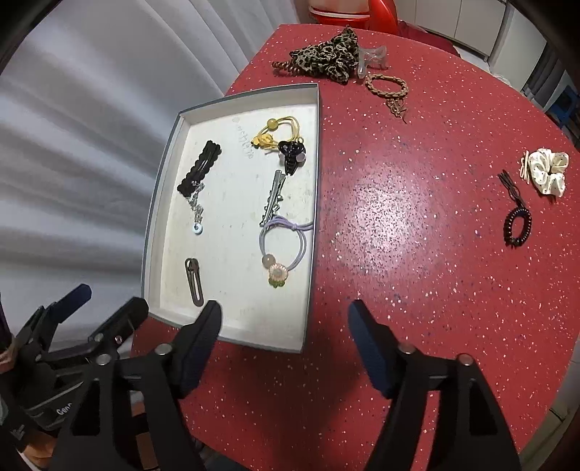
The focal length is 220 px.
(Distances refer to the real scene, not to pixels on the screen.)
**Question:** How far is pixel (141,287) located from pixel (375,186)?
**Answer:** 30.3 cm

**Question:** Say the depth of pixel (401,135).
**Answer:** 21.1 cm

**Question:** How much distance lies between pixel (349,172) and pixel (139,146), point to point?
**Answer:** 44.4 cm

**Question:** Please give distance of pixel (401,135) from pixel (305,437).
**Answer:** 37.7 cm

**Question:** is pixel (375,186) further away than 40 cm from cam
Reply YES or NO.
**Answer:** NO

